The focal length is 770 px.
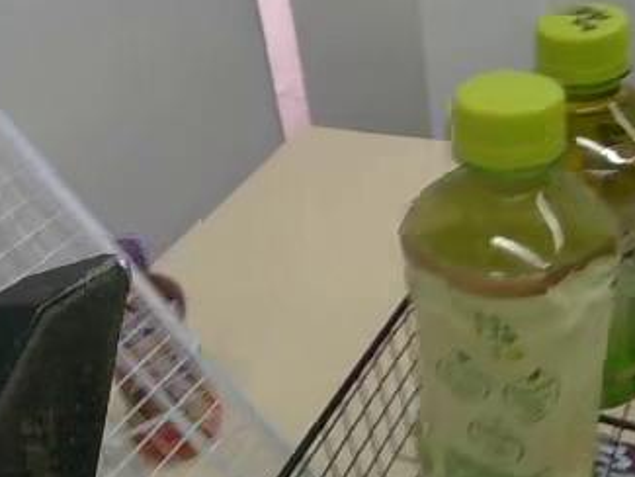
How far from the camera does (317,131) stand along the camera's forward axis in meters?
0.874

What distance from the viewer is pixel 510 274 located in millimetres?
206

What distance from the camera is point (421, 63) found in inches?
39.46

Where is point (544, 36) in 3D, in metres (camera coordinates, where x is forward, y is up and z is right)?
(0.245, 0.066, 0.074)

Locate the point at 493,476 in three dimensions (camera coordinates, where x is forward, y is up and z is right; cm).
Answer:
(24.6, -7.6, 5.7)

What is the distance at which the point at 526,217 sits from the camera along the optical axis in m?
0.209

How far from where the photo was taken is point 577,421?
23.7 centimetres

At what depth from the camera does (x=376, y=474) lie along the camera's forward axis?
468 mm

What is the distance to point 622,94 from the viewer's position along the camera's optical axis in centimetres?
25.5

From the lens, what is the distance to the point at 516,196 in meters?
0.211

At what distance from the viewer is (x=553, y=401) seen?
0.750 ft

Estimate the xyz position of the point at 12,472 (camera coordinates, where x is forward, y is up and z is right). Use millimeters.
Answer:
(67, -20, -26)
